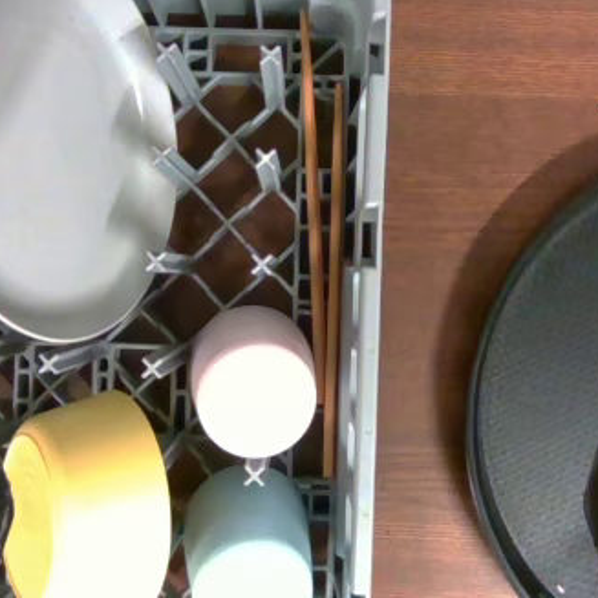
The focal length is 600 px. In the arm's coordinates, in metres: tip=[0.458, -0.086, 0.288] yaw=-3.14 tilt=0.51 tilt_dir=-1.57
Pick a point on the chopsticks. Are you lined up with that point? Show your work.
Chopsticks: at (317, 214)
Where the gripper would land: (299, 362)
Offset right in the image: about 0.010 m
Offset up in the image: about 0.083 m
Image right, in the arm's axes = (cos(yaw), sin(yaw)) = (cos(-3.14), sin(-3.14)) = (-1.000, -0.002)
Image up, in the arm's axes = (-sin(yaw), cos(yaw)) = (0.002, -1.000)
Move = offset right * image right + offset up * image up = 0.010 * (-1.000, -0.002) + 0.083 * (0.002, -1.000) = (-0.010, -0.083) m
Goal = tip + move = (0.458, -0.086) + (-0.010, -0.083) = (0.448, -0.169) m
Length of the move = sqrt((-0.010)^2 + (-0.083)^2) = 0.084 m
Lined up (within 0.02 m)? 0.084 >= 0.02, so no
